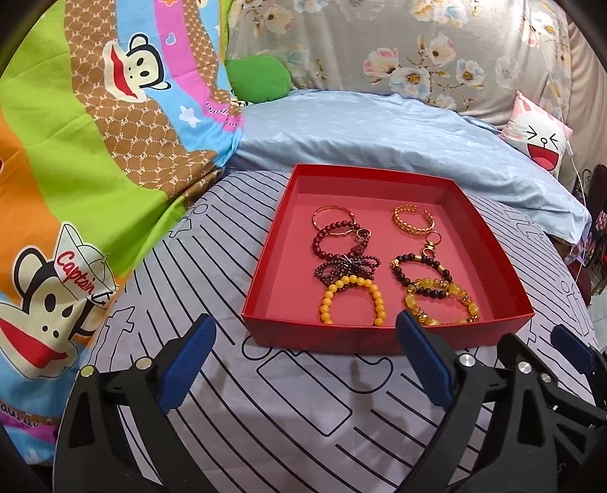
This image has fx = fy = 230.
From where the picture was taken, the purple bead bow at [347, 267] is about 8.7 in away.
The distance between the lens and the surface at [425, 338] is 3.1 in.
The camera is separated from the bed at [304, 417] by 5.2 in.
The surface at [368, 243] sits 10.3 in from the camera.
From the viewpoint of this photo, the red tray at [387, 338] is 5.5 in away.
